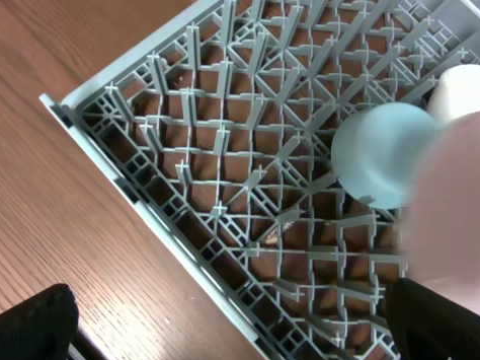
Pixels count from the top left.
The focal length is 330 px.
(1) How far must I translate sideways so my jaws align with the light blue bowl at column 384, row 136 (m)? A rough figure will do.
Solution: right: 0.16 m
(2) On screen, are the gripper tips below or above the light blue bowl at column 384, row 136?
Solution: below
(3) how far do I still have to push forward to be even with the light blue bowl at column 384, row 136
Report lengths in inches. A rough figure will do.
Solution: about 10 in
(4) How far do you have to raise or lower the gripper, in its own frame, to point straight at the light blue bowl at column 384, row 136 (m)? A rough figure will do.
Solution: down: 0.03 m
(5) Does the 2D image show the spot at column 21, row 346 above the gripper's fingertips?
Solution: no
